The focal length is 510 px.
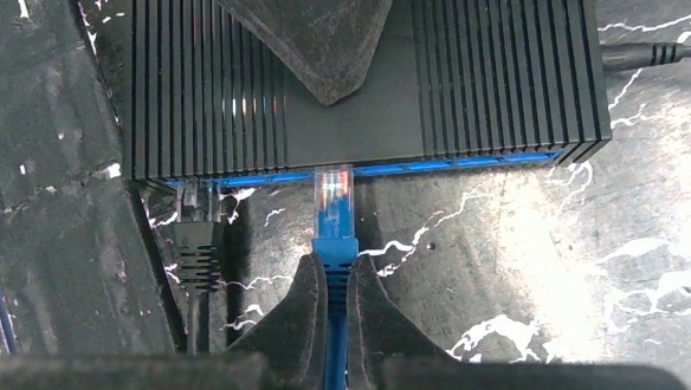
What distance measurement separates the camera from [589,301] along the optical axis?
0.539 ft

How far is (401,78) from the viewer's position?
147mm

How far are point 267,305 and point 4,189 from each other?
114mm

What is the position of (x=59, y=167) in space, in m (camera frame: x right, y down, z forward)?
(-0.109, -0.011, 0.194)

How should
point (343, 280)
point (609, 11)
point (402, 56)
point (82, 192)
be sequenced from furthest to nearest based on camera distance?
point (82, 192), point (609, 11), point (402, 56), point (343, 280)

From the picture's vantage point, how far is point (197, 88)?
15.4cm

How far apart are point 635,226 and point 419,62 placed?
0.09m

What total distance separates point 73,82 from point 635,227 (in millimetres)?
206

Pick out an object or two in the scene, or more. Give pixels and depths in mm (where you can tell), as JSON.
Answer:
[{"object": "black plug", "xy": [199, 232], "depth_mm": 168}, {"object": "clear plug", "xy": [333, 196]}]

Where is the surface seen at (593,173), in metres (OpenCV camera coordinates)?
(0.081, -0.007, 0.166)

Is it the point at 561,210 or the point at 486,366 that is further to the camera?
the point at 561,210

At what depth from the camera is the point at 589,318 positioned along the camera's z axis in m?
0.16

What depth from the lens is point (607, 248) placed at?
0.17m

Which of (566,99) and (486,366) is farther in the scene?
(566,99)

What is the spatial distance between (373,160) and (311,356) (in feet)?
0.26

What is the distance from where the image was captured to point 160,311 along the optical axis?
185mm

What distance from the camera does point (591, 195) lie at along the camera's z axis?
0.17 meters

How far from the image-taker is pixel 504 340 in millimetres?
167
